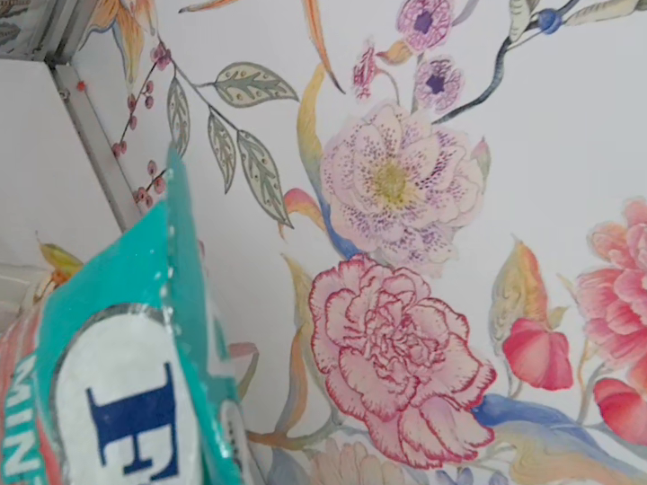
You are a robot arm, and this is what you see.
- range to point (119, 6): 57.7 cm
- estimated depth of point (110, 415): 10.0 cm
- measured depth of point (100, 398): 10.3 cm
- est. distance point (290, 222) to point (607, 330): 23.2 cm
